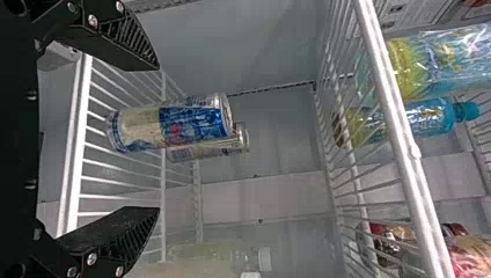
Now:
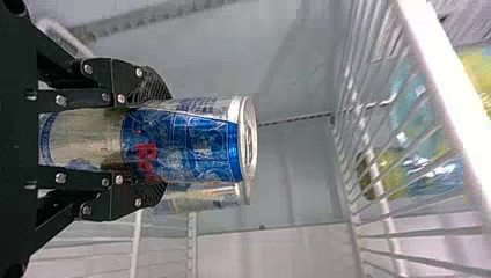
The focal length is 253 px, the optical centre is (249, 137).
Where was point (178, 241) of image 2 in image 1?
[187, 187]
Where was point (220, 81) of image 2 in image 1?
[224, 53]
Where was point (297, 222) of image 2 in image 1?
[284, 171]
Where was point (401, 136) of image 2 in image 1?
[359, 94]
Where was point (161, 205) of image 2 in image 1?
[180, 153]
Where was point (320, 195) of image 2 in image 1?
[303, 149]
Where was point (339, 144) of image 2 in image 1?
[319, 106]
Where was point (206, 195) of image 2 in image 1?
[216, 144]
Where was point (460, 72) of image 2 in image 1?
[385, 53]
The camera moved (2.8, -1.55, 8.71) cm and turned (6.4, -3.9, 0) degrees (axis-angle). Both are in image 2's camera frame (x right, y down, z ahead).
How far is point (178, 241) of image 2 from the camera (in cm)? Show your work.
Match in image 1: (187, 187)
Lens distortion: small
With the camera's turn undone = (187, 187) rotated by (-6.4, 3.9, 0) degrees = (203, 216)
Parallax in x = 203 - 178 = 25 px
Pixels from centre = 203 - 249 = -46 px
Depth = (focal length × move right - pixels from centre × move ahead) / parallax = (253 × 2.8 - (-46) × 8.71) / 25 = (708.4 - (-400.66)) / 25 = 1109.06 / 25 = 44.4 cm
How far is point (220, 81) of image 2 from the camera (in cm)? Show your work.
Match in image 1: (224, 53)
Lens distortion: small
With the camera's turn undone = (224, 53) rotated by (-6.4, 3.9, 0) degrees = (242, 84)
Parallax in x = 242 - 220 = 22 px
Pixels from centre = 242 - 249 = -7 px
Depth = (focal length × move right - pixels from centre × move ahead) / parallax = (253 × 2.8 - (-7) × 8.71) / 22 = (708.4 - (-60.97)) / 22 = 769.37 / 22 = 35.0 cm
